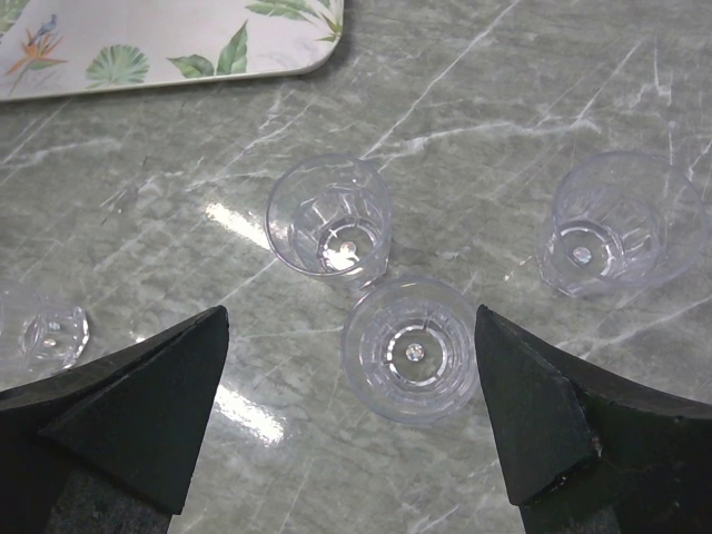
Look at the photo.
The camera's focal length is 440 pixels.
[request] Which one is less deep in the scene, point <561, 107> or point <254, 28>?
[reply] Point <561, 107>.
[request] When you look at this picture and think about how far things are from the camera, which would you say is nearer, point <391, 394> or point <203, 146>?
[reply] Point <391, 394>.
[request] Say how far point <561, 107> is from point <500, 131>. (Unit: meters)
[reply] 0.056 metres.
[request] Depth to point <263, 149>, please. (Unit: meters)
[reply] 0.403 metres.
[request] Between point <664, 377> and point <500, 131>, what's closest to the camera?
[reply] Point <664, 377>.
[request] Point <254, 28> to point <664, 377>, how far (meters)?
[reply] 0.468 metres.
